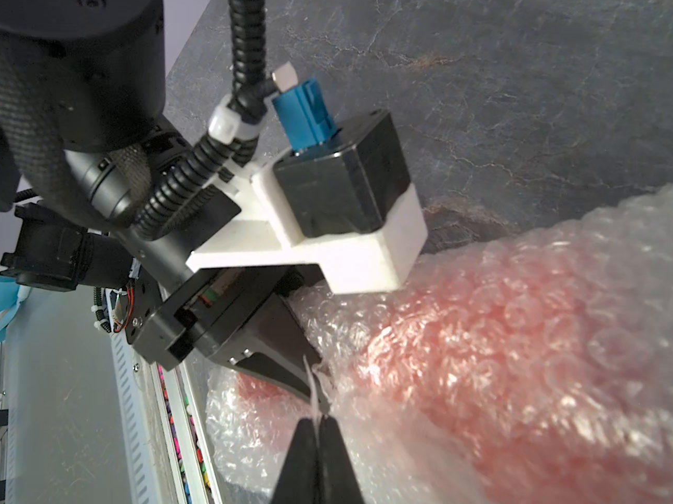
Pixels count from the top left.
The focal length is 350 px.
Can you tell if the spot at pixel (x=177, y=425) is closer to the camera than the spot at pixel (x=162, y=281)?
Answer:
No.
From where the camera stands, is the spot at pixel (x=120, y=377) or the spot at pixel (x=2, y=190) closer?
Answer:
spot at pixel (x=2, y=190)
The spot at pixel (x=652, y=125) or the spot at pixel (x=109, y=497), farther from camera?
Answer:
spot at pixel (x=109, y=497)
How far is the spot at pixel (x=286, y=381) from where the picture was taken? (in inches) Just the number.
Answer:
6.6
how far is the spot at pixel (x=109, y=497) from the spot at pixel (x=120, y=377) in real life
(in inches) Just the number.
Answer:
4.8
